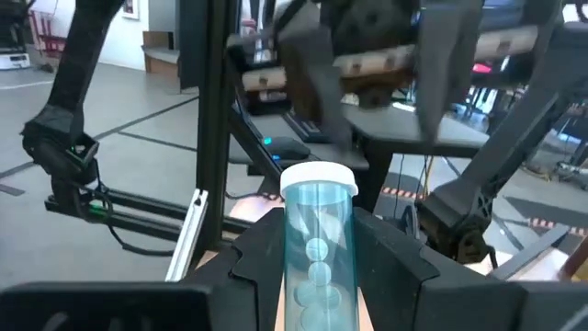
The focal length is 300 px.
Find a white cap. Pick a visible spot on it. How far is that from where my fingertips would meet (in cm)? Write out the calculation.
Where the fingertips would meet: at (320, 216), depth ≈ 10.9 cm
White cap: at (317, 170), depth ≈ 9.8 cm
Forward = object depth − fingertip depth = 9.8 − 10.9 = -1.1 cm
Right of the fingertips ≈ -0.2 cm
Down from the fingertips ≈ -1.7 cm
Total distance = √(forward² + right² + down²) = √((-1.1)² + (-0.2)² + (-1.7)²) = 2.0 cm
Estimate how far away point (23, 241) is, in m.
1.509
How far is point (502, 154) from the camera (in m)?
0.368
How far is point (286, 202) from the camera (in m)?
0.102
